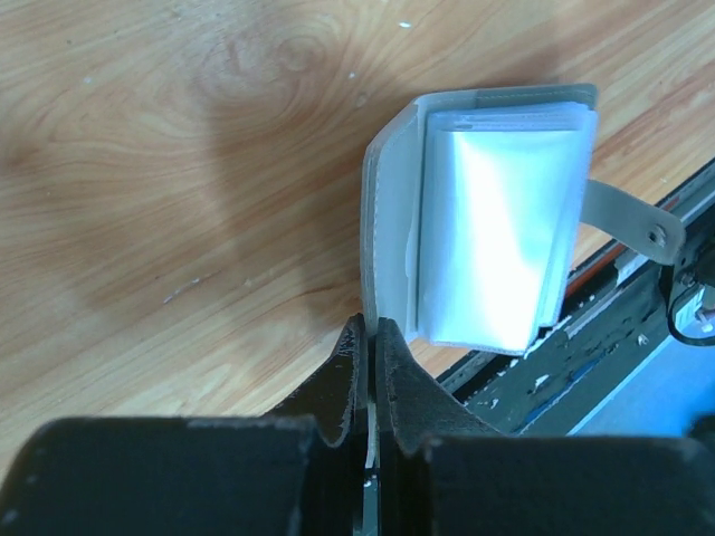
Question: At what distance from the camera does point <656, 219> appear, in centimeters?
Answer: Close to 17.8 cm.

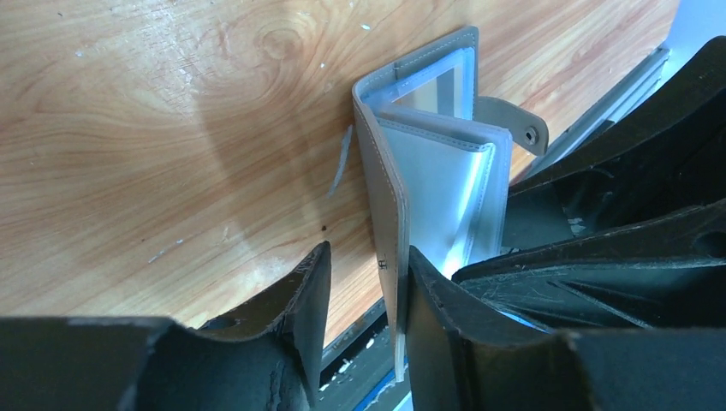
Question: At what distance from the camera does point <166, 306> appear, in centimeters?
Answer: Close to 13.5 cm.

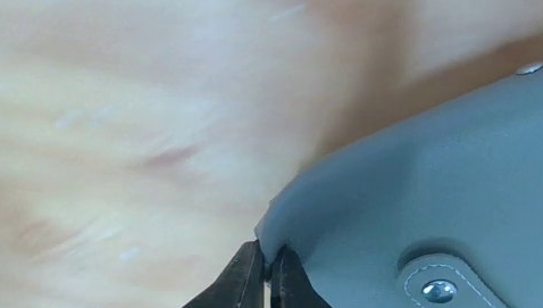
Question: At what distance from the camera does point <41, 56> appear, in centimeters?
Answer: Close to 15.8 cm.

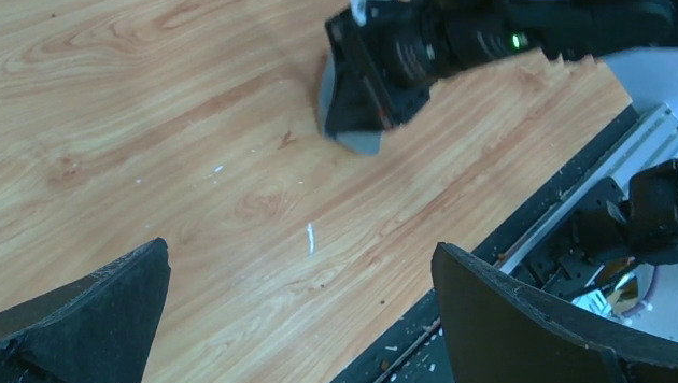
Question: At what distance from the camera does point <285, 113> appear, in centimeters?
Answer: Close to 46.0 cm.

